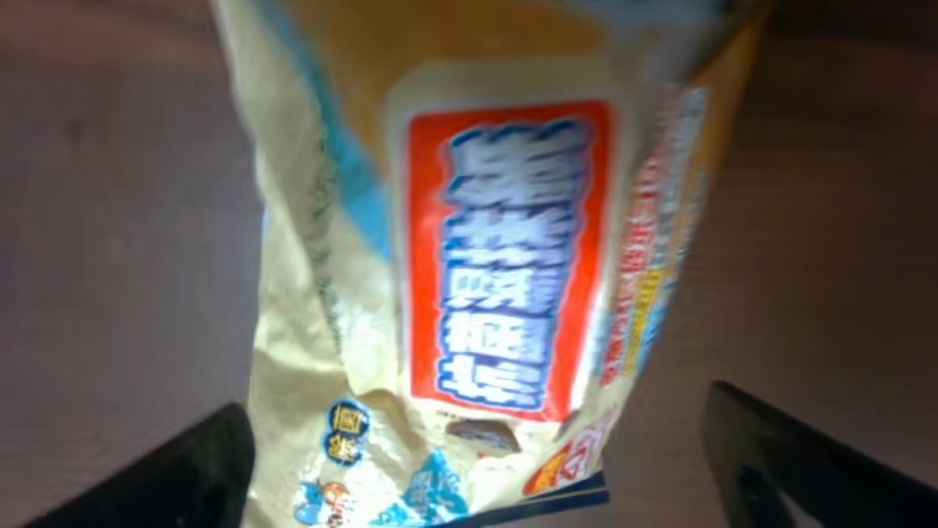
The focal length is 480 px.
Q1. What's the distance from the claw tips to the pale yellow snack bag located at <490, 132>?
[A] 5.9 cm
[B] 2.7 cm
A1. A

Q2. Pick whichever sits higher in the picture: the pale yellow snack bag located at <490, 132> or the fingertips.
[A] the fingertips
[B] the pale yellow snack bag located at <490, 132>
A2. B

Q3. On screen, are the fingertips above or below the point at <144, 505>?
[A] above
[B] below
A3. A

